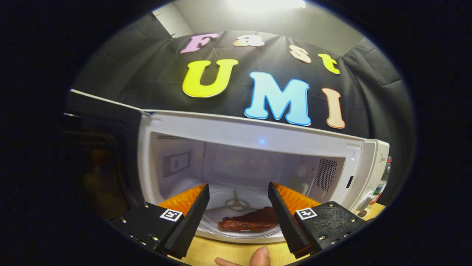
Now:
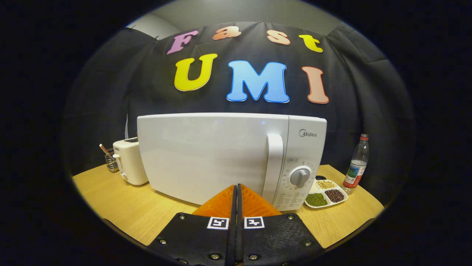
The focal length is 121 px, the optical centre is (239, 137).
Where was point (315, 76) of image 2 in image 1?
[333, 99]
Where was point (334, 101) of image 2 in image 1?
[349, 125]
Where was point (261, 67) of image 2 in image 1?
[285, 83]
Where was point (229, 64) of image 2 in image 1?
[250, 74]
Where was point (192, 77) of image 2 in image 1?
[206, 82]
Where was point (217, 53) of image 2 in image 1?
[237, 60]
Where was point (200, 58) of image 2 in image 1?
[218, 62]
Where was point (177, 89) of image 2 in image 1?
[184, 94]
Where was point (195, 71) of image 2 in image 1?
[210, 76]
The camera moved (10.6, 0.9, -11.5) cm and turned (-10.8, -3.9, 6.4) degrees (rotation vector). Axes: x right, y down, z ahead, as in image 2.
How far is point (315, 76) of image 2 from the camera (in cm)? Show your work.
Same point in image 1: (333, 99)
Lens distortion: too large to triangulate
Depth ≈ 56.5 cm
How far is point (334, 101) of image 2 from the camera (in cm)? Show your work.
Same point in image 1: (349, 125)
Lens distortion: too large to triangulate
Depth ≈ 55.6 cm
